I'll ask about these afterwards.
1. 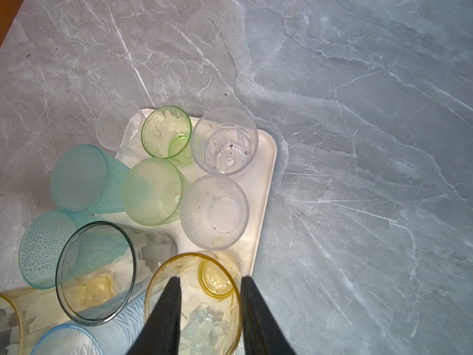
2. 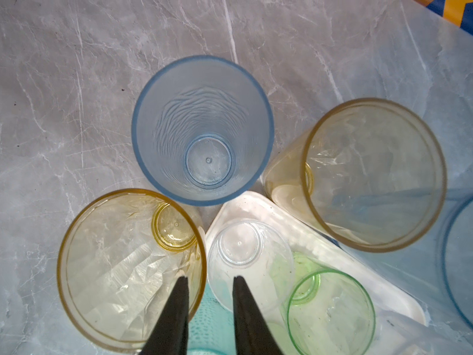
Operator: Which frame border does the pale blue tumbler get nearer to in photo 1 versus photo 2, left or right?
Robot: Left
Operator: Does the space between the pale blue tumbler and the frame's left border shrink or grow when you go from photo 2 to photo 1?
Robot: Shrink
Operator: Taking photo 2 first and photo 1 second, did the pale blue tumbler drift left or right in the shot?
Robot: Left
